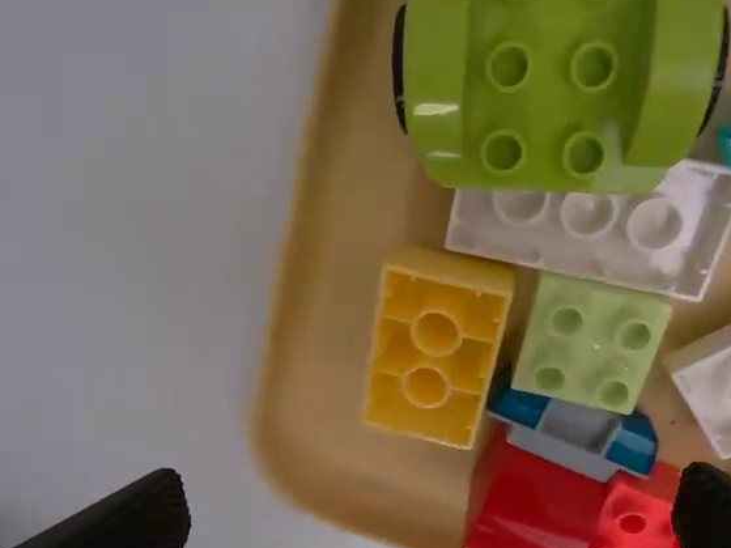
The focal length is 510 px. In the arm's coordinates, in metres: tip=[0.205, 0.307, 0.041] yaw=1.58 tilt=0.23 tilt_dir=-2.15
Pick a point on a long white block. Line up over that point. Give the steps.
Long white block: at (596, 228)
Going straight down, the gripper lands at: (466, 376)
Offset right in the image ≈ 0.031 m
Offset up in the image ≈ 0.041 m
Image right, in the arm's axes = (cos(yaw), sin(yaw)) = (cos(1.58), sin(1.58)) = (-0.009, 1.000)
Image up, in the arm's axes = (-sin(yaw), cos(yaw)) = (-1.000, -0.009)
Move = offset right · image right + offset up · image up = 0.031 · (-0.009, 1.000) + 0.041 · (-1.000, -0.009) = (-0.041, 0.031) m
Goal = tip + move = (0.205, 0.307) + (-0.041, 0.031) = (0.164, 0.338) m
Length of the move = √((-0.041)² + 0.031²) = 0.051 m
Lined up already (within 0.02 m)? 0.051 ≥ 0.02, so no
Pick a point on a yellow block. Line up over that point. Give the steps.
Yellow block: at (438, 347)
Going straight down, the gripper lands at: (466, 376)
Offset right in the image ≈ -0.008 m
Offset up in the image ≈ 0.008 m
Image right, in the arm's axes = (cos(yaw), sin(yaw)) = (cos(1.58), sin(1.58)) = (-0.009, 1.000)
Image up, in the arm's axes = (-sin(yaw), cos(yaw)) = (-1.000, -0.009)
Move = offset right · image right + offset up · image up = -0.008 · (-0.009, 1.000) + 0.008 · (-1.000, -0.009) = (-0.008, -0.008) m
Goal = tip + move = (0.205, 0.307) + (-0.008, -0.008) = (0.197, 0.299) m
Length of the move = √((-0.008)² + (-0.008)²) = 0.011 m
Lined up already (within 0.02 m)? 0.011 < 0.02, so yes
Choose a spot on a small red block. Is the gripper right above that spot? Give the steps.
Small red block: at (637, 530)
Going straight down, the gripper lands at: (466, 376)
Offset right in the image ≈ 0.053 m
Offset up in the image ≈ -0.051 m
Image right, in the arm's axes = (cos(yaw), sin(yaw)) = (cos(1.58), sin(1.58)) = (-0.009, 1.000)
Image up, in the arm's axes = (-sin(yaw), cos(yaw)) = (-1.000, -0.009)
Move = offset right · image right + offset up · image up = 0.053 · (-0.009, 1.000) + (-0.051) · (-1.000, -0.009) = (0.051, 0.053) m
Goal = tip + move = (0.205, 0.307) + (0.051, 0.053) = (0.256, 0.360) m
Length of the move = √(0.051² + 0.053²) = 0.074 m
Lined up (within 0.02 m)? 0.074 ≥ 0.02, so no
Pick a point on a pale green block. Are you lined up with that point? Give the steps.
Pale green block: at (594, 342)
Going straight down, the gripper lands at: (466, 376)
Offset right in the image ≈ 0.033 m
Offset up in the image ≈ 0.011 m
Image right, in the arm's axes = (cos(yaw), sin(yaw)) = (cos(1.58), sin(1.58)) = (-0.009, 1.000)
Image up, in the arm's axes = (-sin(yaw), cos(yaw)) = (-1.000, -0.009)
Move = offset right · image right + offset up · image up = 0.033 · (-0.009, 1.000) + 0.011 · (-1.000, -0.009) = (-0.011, 0.033) m
Goal = tip + move = (0.205, 0.307) + (-0.011, 0.033) = (0.194, 0.340) m
Length of the move = √((-0.011)² + 0.033²) = 0.035 m
Lined up (within 0.02 m)? 0.035 ≥ 0.02, so no
